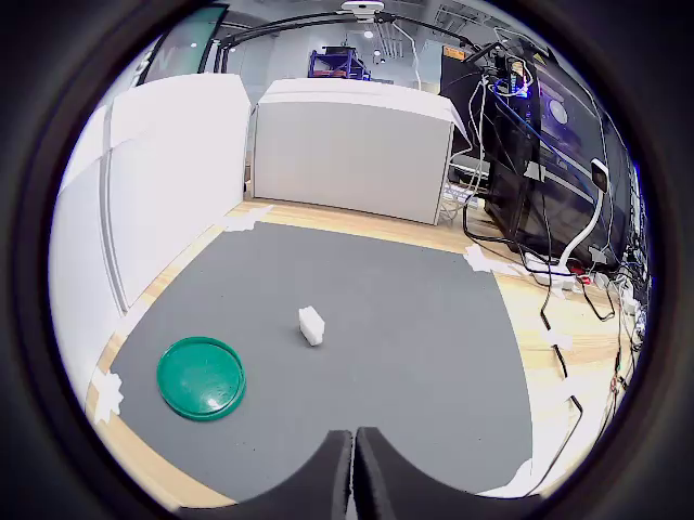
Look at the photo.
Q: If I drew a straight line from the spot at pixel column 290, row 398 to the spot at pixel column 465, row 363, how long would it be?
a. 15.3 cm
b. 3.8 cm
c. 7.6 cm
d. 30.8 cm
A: a
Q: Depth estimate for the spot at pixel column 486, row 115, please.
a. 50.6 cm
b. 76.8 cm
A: a
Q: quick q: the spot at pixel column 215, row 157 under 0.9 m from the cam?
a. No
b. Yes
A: b
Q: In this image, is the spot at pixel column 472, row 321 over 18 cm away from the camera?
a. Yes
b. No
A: a
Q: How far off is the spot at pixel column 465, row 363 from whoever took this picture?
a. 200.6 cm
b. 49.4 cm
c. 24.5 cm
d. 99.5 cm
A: c
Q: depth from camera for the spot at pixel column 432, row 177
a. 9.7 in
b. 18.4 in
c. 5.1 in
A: b
